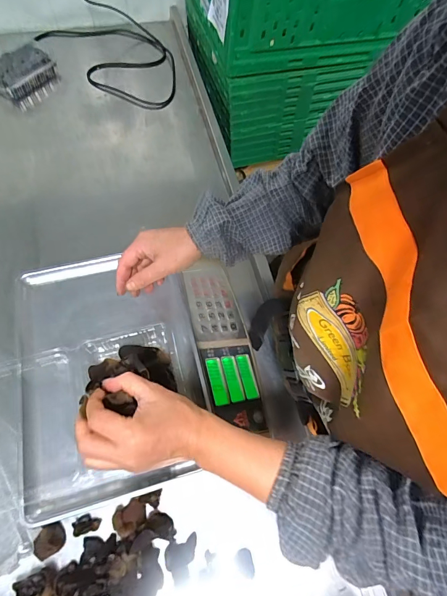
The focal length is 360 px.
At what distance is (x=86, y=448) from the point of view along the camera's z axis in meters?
0.376

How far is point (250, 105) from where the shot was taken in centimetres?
86.0

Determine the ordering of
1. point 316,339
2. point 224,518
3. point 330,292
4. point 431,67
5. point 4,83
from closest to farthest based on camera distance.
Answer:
1. point 431,67
2. point 330,292
3. point 316,339
4. point 224,518
5. point 4,83

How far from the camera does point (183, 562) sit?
1.728 feet

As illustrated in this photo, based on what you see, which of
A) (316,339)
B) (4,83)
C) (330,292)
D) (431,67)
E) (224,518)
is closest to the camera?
(431,67)

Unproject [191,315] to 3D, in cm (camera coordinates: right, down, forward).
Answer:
(-5.2, 2.5, 57.8)

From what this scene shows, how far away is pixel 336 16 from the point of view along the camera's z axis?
72.6 cm

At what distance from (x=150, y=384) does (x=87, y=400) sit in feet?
0.222

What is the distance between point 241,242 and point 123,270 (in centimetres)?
16.3

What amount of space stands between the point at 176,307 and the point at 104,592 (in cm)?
37.8

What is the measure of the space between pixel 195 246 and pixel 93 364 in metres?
0.227

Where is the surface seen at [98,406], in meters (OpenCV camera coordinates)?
(-0.130, 0.110, 0.385)

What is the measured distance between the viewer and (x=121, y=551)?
51.5 centimetres

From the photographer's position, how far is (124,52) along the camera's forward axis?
0.969 metres

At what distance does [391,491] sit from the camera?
1.063 feet

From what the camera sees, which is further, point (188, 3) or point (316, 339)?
point (188, 3)

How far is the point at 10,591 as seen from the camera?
51.4 cm

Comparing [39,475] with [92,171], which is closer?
[39,475]

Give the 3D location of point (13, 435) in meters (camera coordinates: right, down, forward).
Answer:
(-0.326, 0.208, 0.581)

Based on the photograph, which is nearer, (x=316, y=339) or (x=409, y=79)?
(x=409, y=79)

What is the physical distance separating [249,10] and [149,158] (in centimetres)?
36.9

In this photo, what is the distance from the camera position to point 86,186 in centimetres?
80.4

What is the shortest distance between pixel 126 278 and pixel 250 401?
27.0 centimetres
